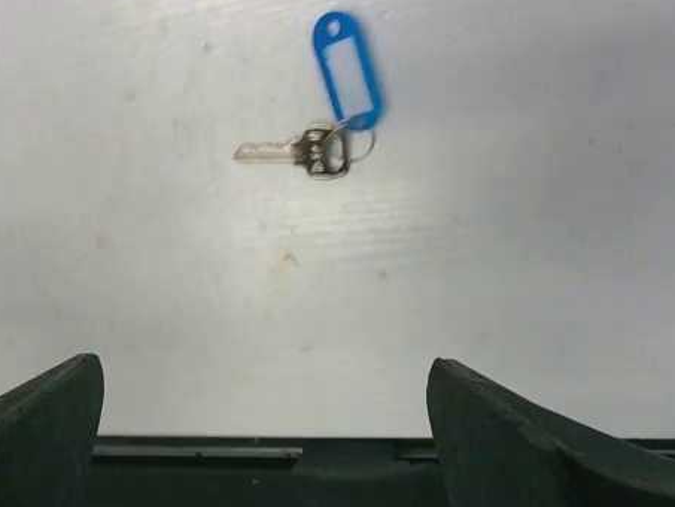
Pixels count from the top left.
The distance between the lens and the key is 26.2 centimetres.
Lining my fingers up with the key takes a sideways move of 2.3 centimetres right.
